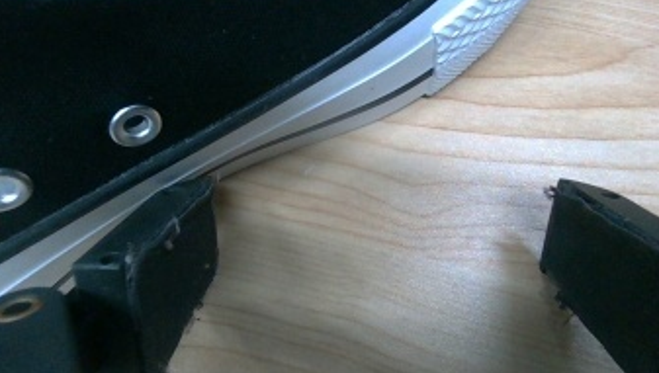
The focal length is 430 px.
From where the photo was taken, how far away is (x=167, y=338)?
6.9 cm

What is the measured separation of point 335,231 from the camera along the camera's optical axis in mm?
110

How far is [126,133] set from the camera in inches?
3.00

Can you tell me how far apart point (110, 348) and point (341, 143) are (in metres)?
0.077

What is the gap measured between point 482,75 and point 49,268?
4.81 inches

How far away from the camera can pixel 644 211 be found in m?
0.074

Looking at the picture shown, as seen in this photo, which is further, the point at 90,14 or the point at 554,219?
the point at 554,219

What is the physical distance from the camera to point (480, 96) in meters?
0.127

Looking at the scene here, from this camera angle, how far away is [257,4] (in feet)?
0.249

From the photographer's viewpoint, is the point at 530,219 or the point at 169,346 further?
the point at 530,219

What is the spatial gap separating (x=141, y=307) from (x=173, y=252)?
1.1cm

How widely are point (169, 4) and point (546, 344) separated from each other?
0.105 m

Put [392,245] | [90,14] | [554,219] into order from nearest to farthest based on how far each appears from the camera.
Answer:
[90,14]
[554,219]
[392,245]

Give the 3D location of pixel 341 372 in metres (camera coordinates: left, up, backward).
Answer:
(-0.003, -0.042, -0.096)

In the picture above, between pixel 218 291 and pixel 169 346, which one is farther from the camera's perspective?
pixel 218 291

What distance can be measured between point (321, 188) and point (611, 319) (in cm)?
7.0

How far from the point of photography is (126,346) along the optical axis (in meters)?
0.062

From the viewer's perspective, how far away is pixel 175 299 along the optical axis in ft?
0.235

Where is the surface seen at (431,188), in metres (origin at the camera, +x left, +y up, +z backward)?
(-0.027, -0.001, -0.114)

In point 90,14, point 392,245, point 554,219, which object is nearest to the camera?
point 90,14

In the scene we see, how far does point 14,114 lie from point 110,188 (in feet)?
0.064

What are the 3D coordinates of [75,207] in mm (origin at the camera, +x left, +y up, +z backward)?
(47, -4, -79)

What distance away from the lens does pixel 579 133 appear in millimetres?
120
